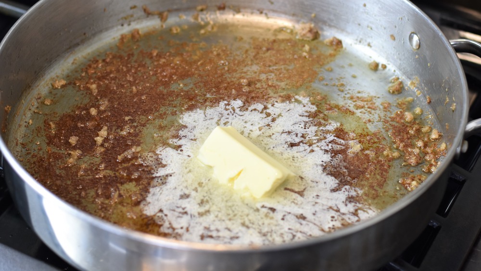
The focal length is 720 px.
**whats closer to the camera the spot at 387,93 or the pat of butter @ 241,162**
The pat of butter @ 241,162.

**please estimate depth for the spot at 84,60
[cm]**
54.9 cm.

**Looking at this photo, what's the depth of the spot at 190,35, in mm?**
576 mm.

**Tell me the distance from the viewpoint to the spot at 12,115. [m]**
0.495 m.

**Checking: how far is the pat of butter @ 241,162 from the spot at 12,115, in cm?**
17.0 cm.

